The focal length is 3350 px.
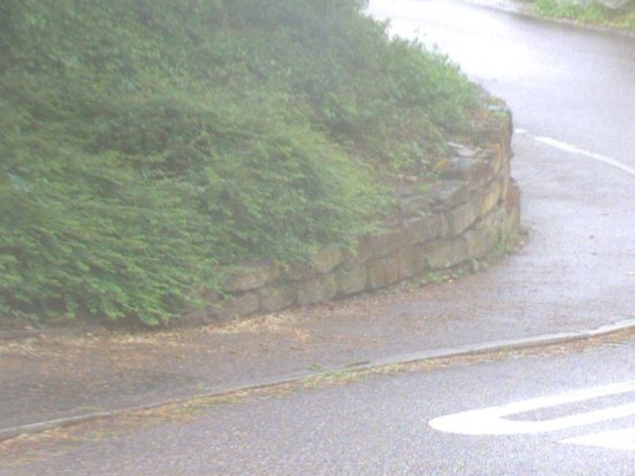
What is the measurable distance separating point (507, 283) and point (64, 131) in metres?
3.27

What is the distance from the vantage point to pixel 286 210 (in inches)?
769

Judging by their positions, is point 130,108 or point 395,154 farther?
point 395,154

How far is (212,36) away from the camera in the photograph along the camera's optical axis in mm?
22497

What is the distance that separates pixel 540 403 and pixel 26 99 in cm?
548

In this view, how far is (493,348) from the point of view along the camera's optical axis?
59.3 feet

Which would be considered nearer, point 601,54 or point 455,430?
point 455,430

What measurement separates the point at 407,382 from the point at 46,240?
2.11 metres

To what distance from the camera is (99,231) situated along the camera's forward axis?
707 inches

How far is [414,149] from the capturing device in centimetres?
2262

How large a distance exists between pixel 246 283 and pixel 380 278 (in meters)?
1.59

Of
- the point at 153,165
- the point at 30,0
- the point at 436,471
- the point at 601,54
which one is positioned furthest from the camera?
the point at 601,54

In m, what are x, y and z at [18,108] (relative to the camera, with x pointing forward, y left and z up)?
(20.16, 1.78, 0.77)

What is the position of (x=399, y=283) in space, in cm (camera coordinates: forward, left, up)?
(2048, -50, -28)

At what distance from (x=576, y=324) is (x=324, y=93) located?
3667mm

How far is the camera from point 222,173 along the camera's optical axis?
19.8m

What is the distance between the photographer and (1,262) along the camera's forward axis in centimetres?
1715

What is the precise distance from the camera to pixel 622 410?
52.0 feet

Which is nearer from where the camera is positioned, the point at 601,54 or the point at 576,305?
the point at 576,305

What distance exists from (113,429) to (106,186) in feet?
13.9

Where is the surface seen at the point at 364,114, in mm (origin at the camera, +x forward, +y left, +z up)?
(22568, -318, 822)

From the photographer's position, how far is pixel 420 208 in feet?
69.7

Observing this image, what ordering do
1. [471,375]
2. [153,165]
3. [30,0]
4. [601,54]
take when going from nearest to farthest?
[471,375], [153,165], [30,0], [601,54]
